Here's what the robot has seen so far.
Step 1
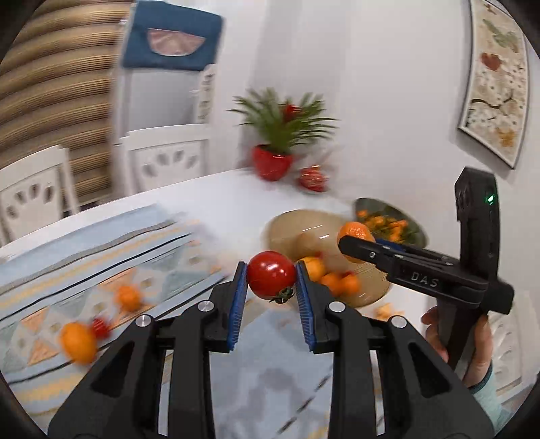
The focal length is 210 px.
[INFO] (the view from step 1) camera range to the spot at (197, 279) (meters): 0.331
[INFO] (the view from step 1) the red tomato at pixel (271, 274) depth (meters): 0.116
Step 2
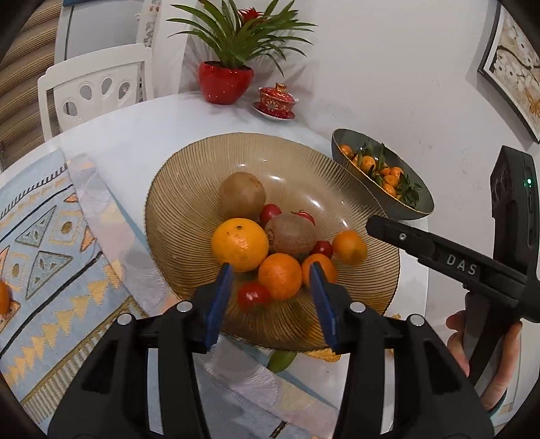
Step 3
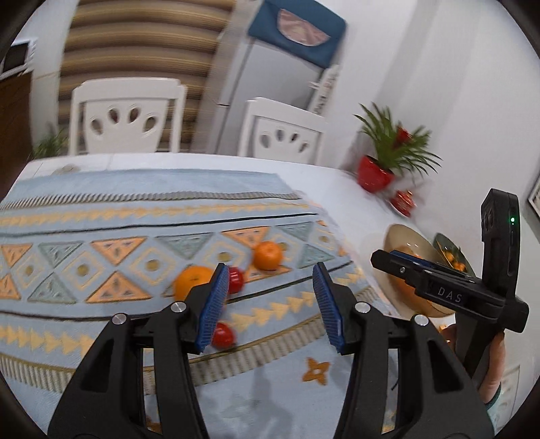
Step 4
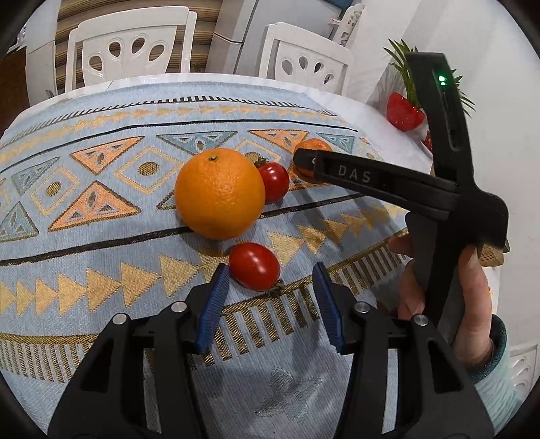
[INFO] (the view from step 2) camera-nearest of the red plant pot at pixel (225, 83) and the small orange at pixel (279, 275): small orange
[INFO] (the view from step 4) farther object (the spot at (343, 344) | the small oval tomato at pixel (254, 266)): small oval tomato at pixel (254, 266)
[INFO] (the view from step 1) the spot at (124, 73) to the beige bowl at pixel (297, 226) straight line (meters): 1.079
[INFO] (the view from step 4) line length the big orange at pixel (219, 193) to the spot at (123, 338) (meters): 0.084
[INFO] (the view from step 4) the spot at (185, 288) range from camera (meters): 0.113
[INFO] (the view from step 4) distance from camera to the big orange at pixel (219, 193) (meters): 0.109
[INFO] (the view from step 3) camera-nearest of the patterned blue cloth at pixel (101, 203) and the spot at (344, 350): spot at (344, 350)
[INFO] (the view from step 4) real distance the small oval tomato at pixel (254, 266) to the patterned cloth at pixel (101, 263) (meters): 0.102
